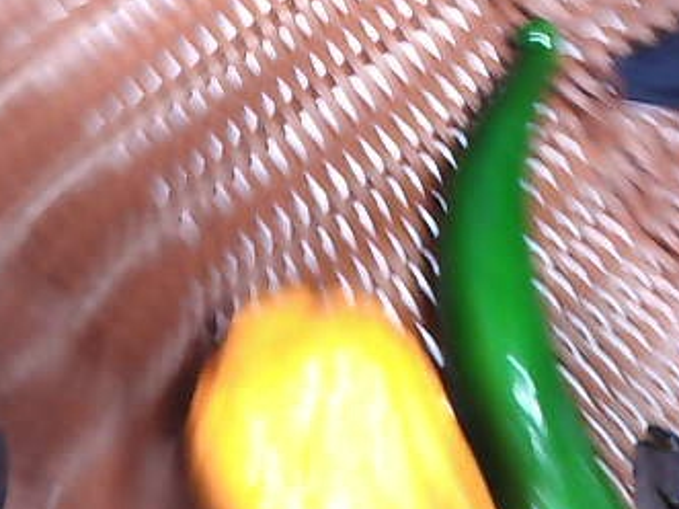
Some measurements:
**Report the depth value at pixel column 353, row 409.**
~19.5 cm

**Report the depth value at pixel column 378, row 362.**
~19.9 cm

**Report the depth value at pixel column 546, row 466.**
~20.9 cm

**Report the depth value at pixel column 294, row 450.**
~19.2 cm

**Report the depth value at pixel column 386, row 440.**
~19.4 cm

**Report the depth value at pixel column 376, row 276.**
~22.1 cm

